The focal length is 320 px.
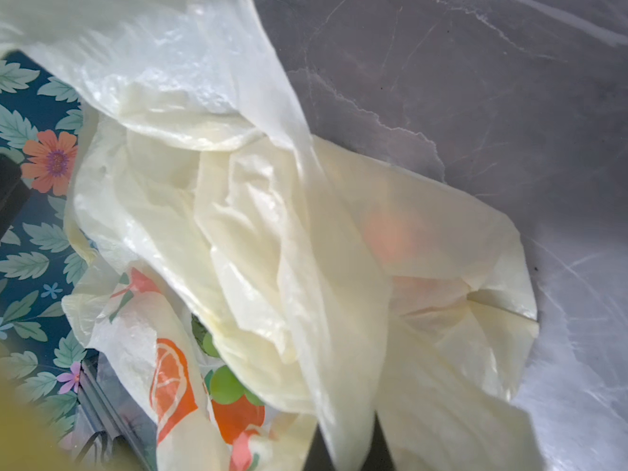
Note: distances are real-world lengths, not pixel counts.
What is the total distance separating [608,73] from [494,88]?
0.053 m

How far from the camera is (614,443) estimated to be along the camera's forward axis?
14.3cm

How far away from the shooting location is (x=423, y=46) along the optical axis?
20.9 centimetres

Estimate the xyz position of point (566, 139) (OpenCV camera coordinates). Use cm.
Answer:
(13.3, -4.7, 15.5)

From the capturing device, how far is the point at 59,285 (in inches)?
25.12

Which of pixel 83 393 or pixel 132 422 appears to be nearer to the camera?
pixel 132 422

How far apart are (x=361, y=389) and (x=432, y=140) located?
0.172 m

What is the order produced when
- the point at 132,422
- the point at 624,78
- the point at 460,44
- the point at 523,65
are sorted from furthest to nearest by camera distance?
the point at 132,422
the point at 460,44
the point at 523,65
the point at 624,78

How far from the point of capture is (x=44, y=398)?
673 millimetres

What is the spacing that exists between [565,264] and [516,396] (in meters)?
0.072

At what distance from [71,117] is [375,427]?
2.351ft

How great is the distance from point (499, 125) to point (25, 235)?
2.394ft

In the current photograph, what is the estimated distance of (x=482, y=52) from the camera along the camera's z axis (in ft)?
0.600

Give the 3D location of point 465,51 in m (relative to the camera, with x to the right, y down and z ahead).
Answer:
(0.097, -0.110, 0.190)

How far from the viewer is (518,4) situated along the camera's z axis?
0.170 metres

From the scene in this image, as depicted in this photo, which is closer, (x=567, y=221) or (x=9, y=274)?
(x=567, y=221)

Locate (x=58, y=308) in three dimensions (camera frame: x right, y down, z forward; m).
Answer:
(-0.472, 0.124, 0.646)

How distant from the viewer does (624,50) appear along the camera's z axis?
138 mm

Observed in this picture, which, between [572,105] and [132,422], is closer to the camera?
[572,105]

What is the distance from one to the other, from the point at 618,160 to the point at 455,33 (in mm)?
118

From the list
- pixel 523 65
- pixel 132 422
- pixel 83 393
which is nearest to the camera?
pixel 523 65

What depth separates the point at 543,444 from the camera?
0.162m

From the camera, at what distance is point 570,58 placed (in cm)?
15.3
